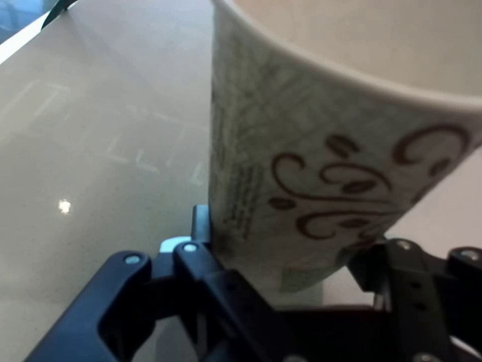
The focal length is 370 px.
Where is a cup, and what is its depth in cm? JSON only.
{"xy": [367, 87], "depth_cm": 6.4}
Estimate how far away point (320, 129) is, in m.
0.076
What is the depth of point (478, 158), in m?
0.256
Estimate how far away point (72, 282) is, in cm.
16.1
